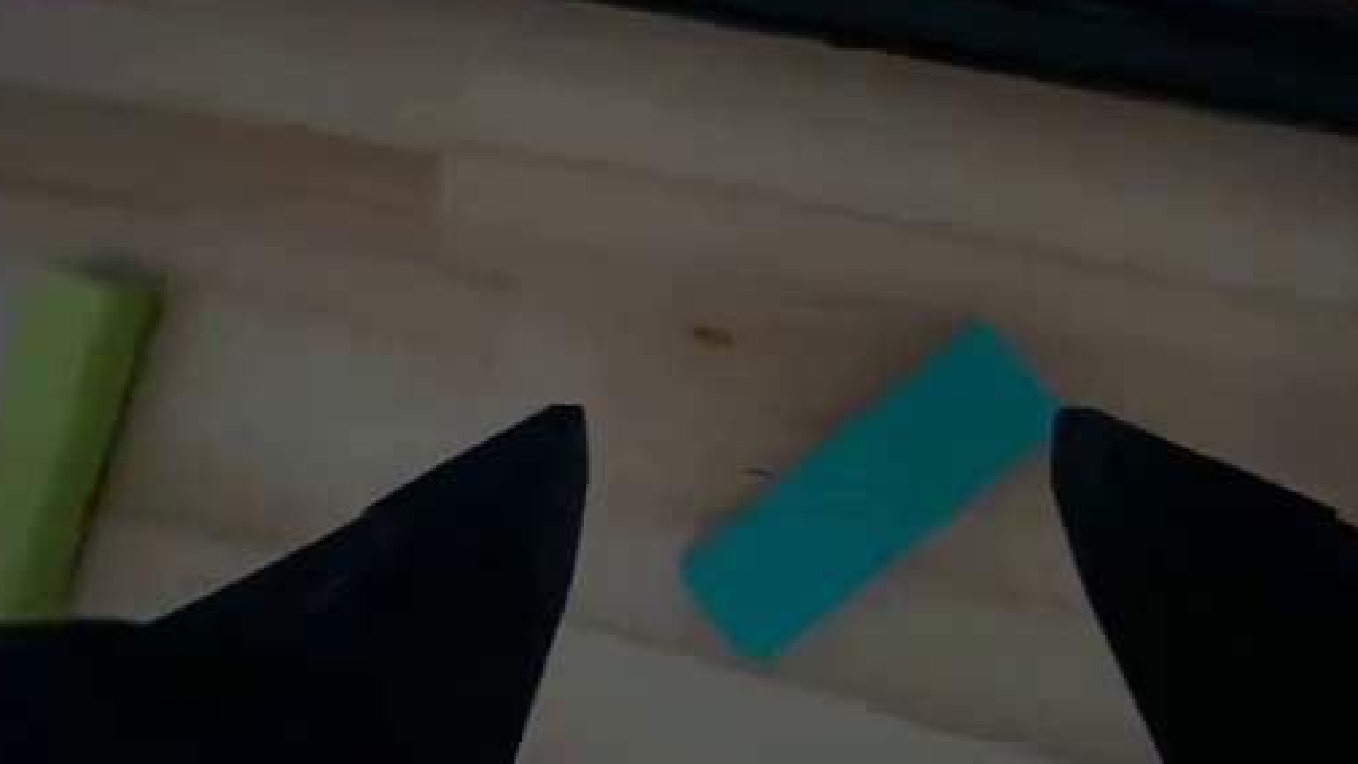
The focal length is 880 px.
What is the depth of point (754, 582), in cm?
16.6
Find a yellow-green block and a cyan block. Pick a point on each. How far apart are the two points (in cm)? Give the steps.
Yellow-green block: pixel (44, 439), depth ≈ 18.3 cm
Cyan block: pixel (861, 531), depth ≈ 16.4 cm
Offset in the image plane ≈ 17.0 cm
Depth offset = 18.3 - 16.4 = 1.9 cm
Straight-line distance = √(offset in the image plane² + depth offset²) = √(17.0² + 1.9²) = 17.1 cm
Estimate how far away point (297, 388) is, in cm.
19.2
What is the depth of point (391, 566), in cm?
6.4
